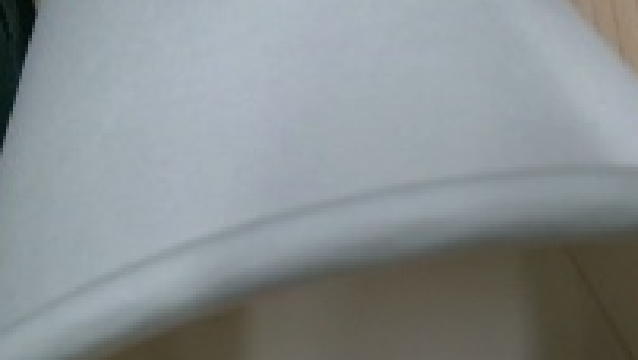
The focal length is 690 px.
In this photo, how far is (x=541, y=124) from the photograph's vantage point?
0.160 ft

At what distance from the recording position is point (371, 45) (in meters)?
0.05

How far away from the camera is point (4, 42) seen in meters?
0.08

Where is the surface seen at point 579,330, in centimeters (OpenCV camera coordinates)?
(3.4, 2.0, 9.0)

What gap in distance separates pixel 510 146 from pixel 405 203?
0.034 feet

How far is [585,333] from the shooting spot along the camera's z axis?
0.09m

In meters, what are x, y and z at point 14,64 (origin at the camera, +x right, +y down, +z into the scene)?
(-0.038, -0.014, 0.085)

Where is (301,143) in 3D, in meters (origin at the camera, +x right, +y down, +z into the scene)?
(-0.001, -0.002, 0.046)

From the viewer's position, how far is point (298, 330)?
0.386 feet

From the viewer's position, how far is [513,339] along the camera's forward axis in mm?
100

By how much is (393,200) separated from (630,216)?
0.01 metres

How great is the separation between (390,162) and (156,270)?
0.053ft

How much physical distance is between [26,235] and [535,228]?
0.04 metres

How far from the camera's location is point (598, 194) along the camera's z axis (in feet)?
0.14

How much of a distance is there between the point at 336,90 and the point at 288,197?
11 mm

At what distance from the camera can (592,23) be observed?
24.2 cm

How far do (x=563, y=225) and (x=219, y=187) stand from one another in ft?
0.07

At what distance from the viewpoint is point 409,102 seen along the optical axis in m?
0.05
